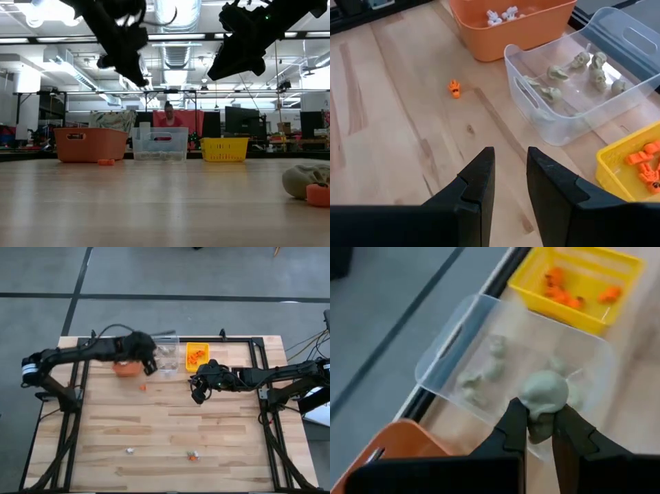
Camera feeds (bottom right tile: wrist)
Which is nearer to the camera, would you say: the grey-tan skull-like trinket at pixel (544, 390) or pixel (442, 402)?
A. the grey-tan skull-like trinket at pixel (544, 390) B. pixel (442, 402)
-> A.
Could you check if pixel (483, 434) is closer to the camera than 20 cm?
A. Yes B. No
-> B.
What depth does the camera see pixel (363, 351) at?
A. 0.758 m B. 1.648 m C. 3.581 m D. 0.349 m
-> B.
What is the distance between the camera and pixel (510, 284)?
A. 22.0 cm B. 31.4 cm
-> B.
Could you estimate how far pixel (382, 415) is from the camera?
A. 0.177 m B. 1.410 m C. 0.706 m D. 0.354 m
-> B.
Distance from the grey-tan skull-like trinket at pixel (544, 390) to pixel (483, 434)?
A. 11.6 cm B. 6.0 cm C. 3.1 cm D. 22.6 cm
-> D.
